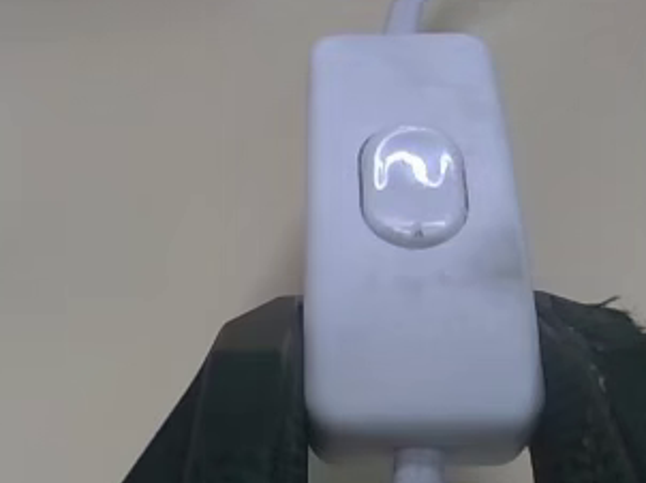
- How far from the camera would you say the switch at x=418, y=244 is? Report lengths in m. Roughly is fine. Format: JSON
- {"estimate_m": 0.09}
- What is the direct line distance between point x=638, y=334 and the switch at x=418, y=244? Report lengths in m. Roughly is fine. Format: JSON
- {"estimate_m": 0.02}
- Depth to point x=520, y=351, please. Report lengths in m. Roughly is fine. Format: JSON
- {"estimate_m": 0.08}
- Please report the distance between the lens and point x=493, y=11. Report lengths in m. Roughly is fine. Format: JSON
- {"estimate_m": 0.21}
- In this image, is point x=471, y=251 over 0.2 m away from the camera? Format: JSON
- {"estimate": false}
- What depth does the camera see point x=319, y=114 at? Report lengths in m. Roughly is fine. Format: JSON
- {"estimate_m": 0.10}
